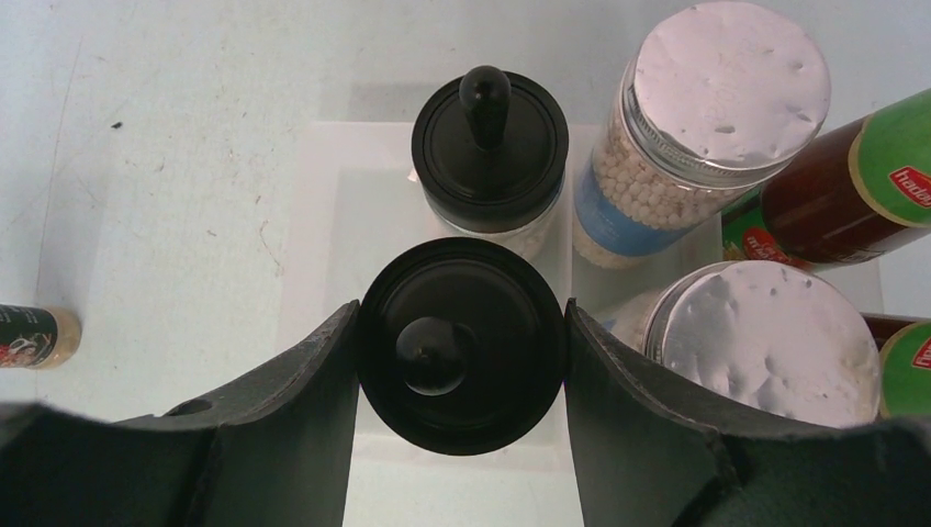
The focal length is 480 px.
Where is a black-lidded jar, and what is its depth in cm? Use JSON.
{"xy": [490, 142], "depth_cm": 17.4}
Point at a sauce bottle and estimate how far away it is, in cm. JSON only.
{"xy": [839, 211], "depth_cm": 16.4}
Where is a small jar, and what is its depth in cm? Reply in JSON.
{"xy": [722, 101], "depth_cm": 13.7}
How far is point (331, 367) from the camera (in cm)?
10.5
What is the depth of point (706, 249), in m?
0.24
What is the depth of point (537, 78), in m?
0.31
